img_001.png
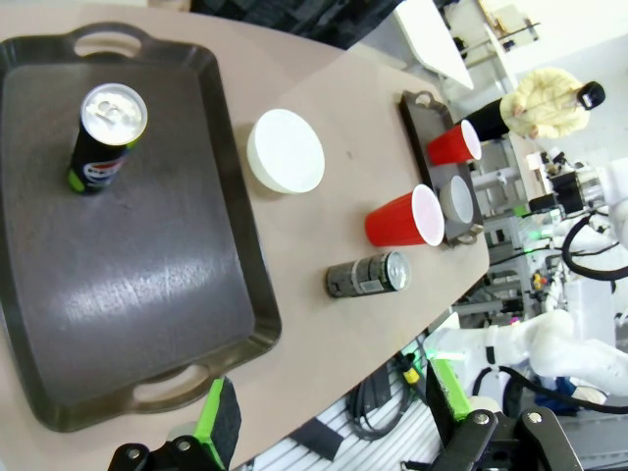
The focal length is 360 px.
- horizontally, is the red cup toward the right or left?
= right
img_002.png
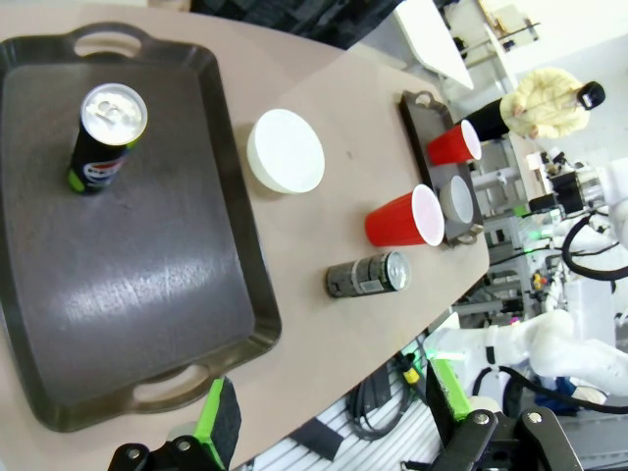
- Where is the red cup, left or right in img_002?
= right
